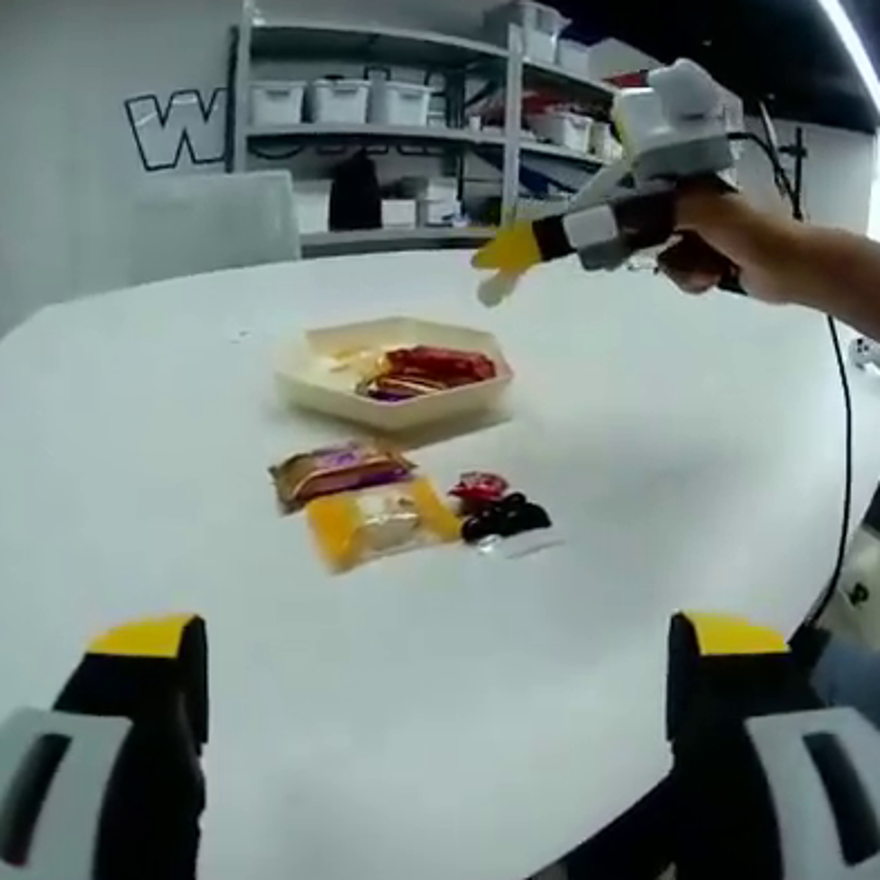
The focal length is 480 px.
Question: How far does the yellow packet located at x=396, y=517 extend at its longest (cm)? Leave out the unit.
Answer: 7.5

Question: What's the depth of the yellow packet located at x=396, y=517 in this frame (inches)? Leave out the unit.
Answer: 9.7

